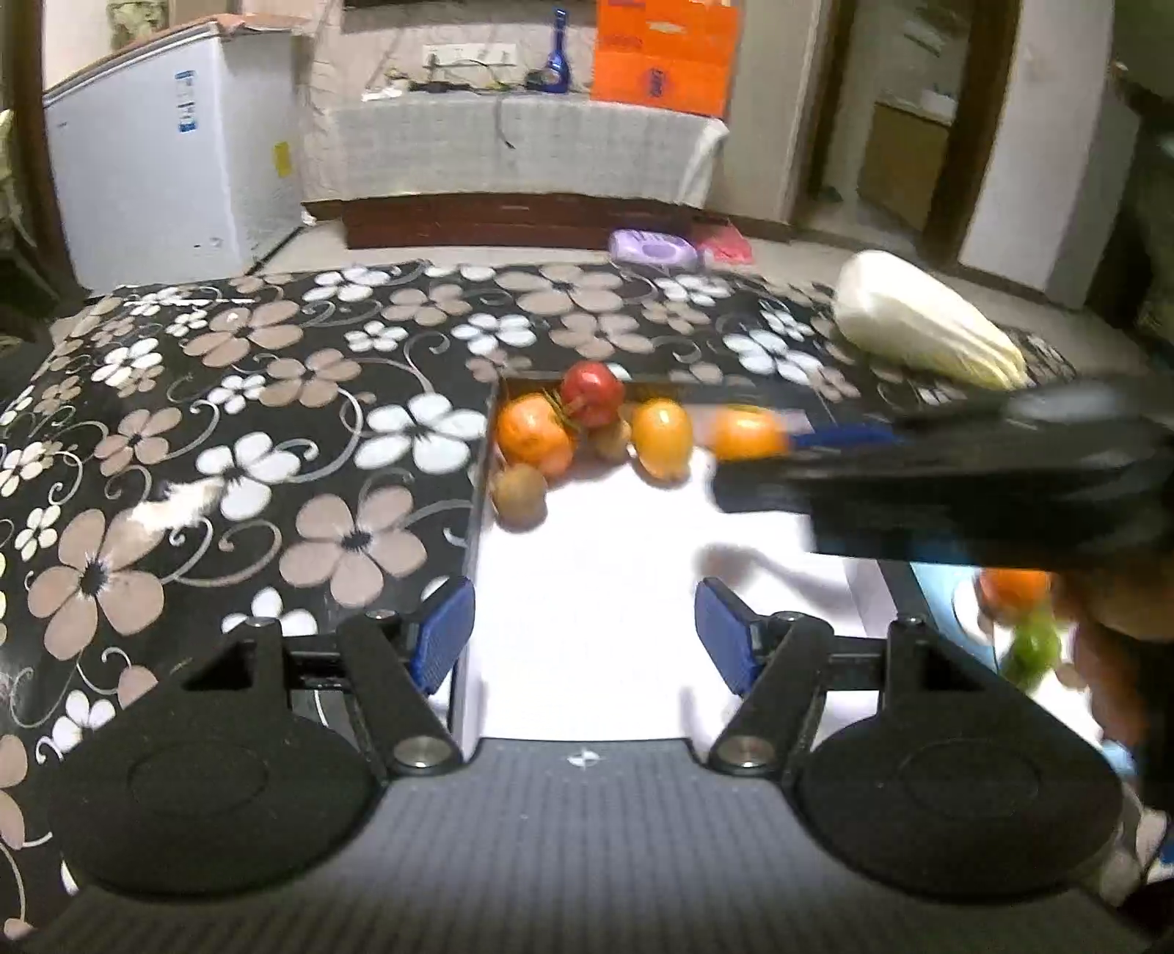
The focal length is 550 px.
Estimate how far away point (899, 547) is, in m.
0.09
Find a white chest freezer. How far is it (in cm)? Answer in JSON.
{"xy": [173, 150], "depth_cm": 108.5}
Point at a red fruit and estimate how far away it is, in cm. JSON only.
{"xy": [588, 392], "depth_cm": 25.0}
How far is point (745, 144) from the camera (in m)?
1.81
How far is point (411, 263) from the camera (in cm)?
46.8
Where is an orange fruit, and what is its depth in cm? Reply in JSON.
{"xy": [532, 435], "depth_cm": 25.4}
